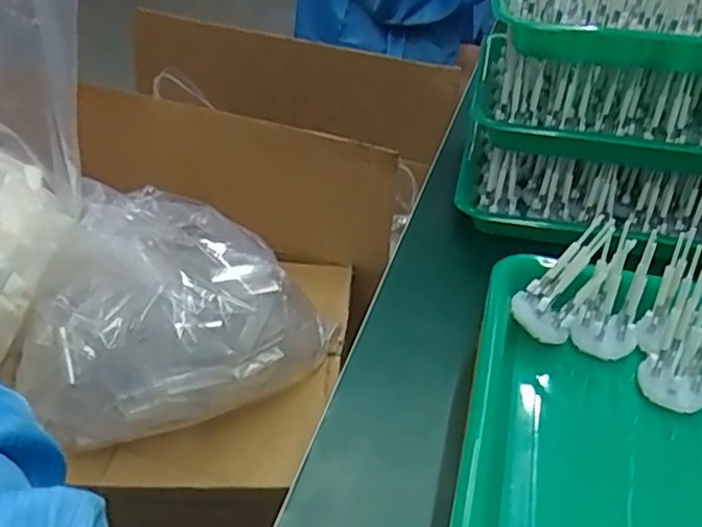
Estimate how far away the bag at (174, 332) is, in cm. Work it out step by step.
Edges: (25, 330), (331, 332)
Actual span ≈ 28.4 cm
Apparent span = √((331 - 25)² + (332 - 330)²) = 306 px
Focal length ≈ 680 px
Distance = focal length · actual span / apparent span = 680 · 28.4 / 306 = 63.1 cm
